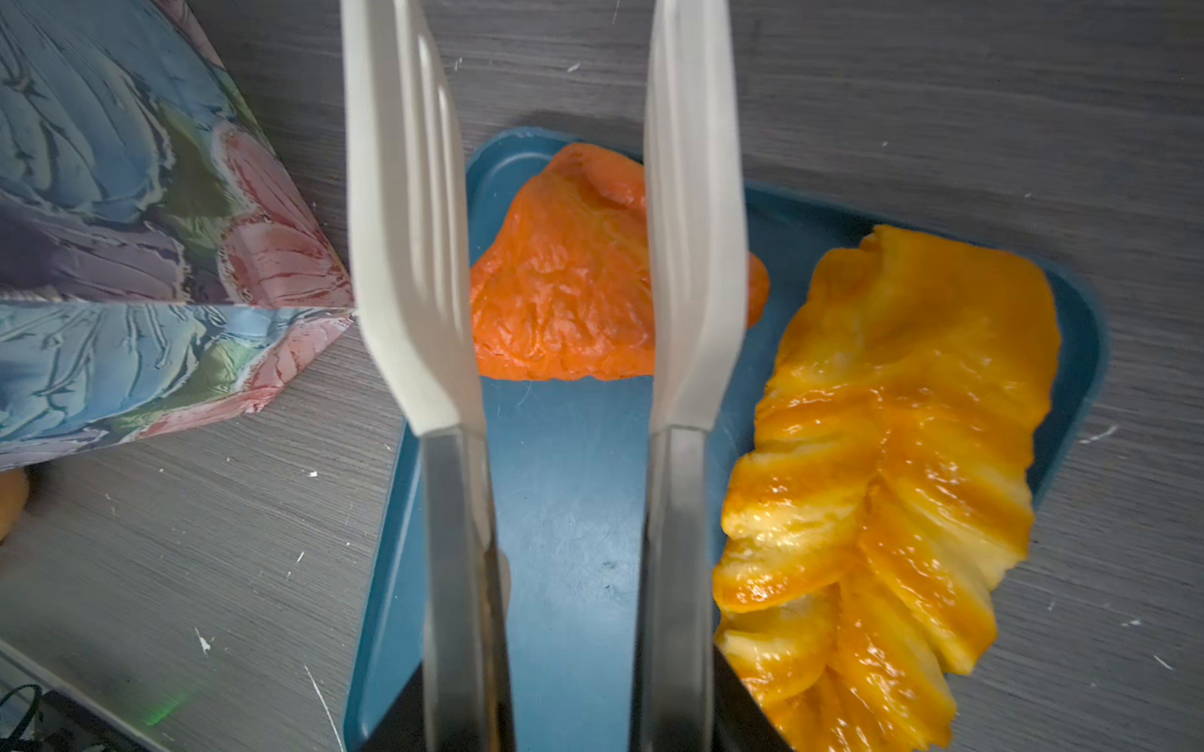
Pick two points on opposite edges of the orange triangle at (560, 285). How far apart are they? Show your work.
Physical span ≈ 8.7 cm
Endpoints: (553, 158), (566, 379)
Span in the image = √((566 - 553)² + (379 - 158)²) = 221 px
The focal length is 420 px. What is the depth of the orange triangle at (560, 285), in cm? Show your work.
Depth = focal length × physical span / span in the image = 420 × 8.7 / 221 = 16.5 cm
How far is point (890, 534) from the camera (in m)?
0.15
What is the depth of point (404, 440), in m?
0.23
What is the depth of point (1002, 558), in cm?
14.4
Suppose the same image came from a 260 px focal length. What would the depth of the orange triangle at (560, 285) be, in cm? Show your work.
Depth = focal length × physical span / span in the image = 260 × 8.7 / 221 = 10.2 cm
